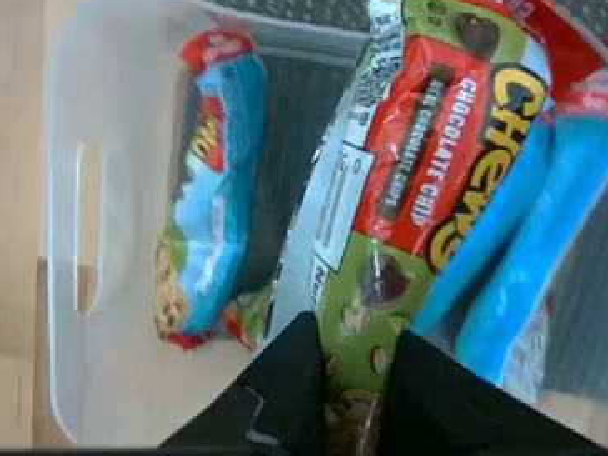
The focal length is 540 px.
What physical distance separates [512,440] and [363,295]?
2.9cm

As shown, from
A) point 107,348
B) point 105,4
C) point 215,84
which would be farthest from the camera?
point 107,348

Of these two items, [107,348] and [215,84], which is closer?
[215,84]

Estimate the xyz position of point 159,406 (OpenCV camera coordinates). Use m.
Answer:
(-0.069, 0.085, 0.253)

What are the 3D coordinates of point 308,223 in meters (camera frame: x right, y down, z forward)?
(0.001, -0.001, 0.088)

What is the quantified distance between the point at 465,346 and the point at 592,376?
88 mm

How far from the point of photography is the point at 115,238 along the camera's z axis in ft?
0.743

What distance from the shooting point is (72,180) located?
21.9cm

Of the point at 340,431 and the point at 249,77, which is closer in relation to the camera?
the point at 340,431

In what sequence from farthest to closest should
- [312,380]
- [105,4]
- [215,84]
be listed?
[105,4] > [215,84] > [312,380]

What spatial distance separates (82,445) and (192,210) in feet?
0.477

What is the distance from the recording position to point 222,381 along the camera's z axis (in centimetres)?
24.9

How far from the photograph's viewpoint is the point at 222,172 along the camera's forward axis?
0.613 ft

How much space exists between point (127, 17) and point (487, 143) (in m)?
0.165

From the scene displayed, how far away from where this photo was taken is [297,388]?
0.072 meters

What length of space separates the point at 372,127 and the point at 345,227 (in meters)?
0.015

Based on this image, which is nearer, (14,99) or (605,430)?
(14,99)

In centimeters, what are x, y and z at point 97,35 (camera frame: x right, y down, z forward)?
(-7.8, -7.2, 20.2)

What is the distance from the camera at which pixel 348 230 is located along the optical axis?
81 mm

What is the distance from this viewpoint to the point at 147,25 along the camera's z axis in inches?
7.92

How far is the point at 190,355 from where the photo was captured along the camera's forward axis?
0.244 meters

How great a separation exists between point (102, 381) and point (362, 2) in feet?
0.653

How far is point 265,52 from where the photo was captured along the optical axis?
20.2cm
